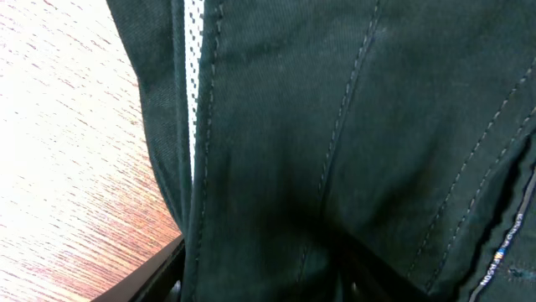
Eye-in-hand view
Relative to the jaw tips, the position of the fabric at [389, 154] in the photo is higher.
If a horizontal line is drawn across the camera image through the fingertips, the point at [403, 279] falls below it.
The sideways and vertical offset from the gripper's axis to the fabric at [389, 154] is 5 cm right and 3 cm up.
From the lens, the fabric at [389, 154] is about 10 cm away.
